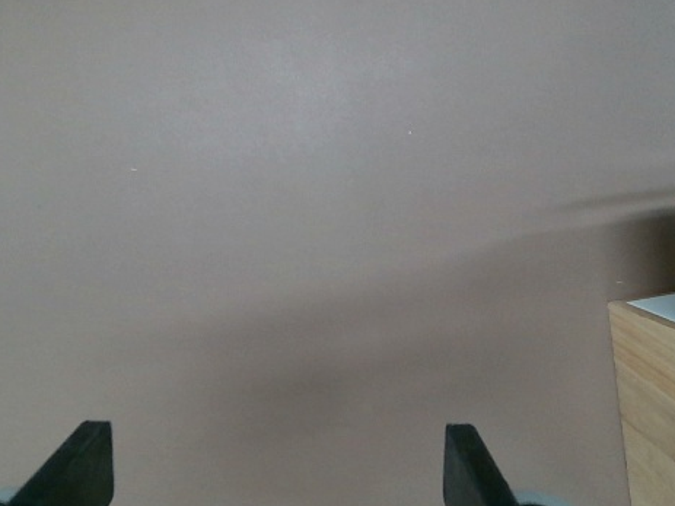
**What distance is there between the spot at (496, 318) and the spot at (158, 385)? (Unit: cm) Use a full sentence.**
The vector from the spot at (496, 318) to the spot at (158, 385) has a length of 36.0 cm.

**The spot at (64, 427) and the spot at (25, 331): distance? (Unit: cm) Use a full sentence.**
The 3D distance between the spot at (64, 427) and the spot at (25, 331) comes to 11.1 cm.

**Can you tell how far the spot at (496, 318) is from the camera? (Unit: cm) Use a full sentence.**
The distance from the camera to the spot at (496, 318) is 59.7 cm.

**What is the distance between the camera and the spot at (217, 229)? (Unit: cm) Use a full sentence.**
Looking through the camera, the spot at (217, 229) is about 57.4 cm away.

**What is the true 3D distance from the spot at (217, 229) to the spot at (439, 134)? (Unit: cm) Use a full sentence.**
A straight line from the spot at (217, 229) to the spot at (439, 134) would be 24.4 cm long.

